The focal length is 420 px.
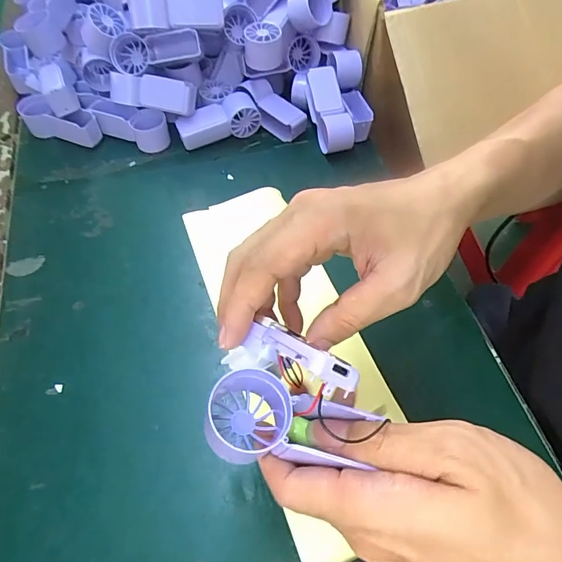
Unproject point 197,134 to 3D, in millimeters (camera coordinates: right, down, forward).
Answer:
(-93, -163, 470)

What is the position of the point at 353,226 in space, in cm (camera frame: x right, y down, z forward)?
(3.6, -2.7, 20.9)

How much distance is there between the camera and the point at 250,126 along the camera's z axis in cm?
48.6

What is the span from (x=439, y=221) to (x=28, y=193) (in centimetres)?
42.4

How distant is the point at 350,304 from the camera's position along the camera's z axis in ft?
0.725

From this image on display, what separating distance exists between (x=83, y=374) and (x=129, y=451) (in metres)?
0.075

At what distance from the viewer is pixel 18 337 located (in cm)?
35.4

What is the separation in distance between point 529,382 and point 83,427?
0.349m

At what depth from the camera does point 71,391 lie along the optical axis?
328 millimetres

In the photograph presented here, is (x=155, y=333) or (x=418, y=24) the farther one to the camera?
(x=418, y=24)

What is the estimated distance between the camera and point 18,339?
35.4 centimetres

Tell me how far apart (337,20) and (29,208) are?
39.1cm

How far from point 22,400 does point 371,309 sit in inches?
10.97

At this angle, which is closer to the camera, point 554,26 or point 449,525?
point 449,525

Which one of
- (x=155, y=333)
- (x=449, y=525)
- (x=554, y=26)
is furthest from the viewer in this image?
(x=554, y=26)

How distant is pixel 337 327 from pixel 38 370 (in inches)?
10.08

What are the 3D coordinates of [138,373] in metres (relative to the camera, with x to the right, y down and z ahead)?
(-0.114, 0.074, 0.338)

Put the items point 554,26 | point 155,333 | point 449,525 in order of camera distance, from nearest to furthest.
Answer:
point 449,525
point 155,333
point 554,26

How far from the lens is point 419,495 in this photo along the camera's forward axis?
0.170 meters

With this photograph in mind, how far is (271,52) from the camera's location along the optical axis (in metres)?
0.443

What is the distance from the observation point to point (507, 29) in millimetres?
438

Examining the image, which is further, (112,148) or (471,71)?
(112,148)

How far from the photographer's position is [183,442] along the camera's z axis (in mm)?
312
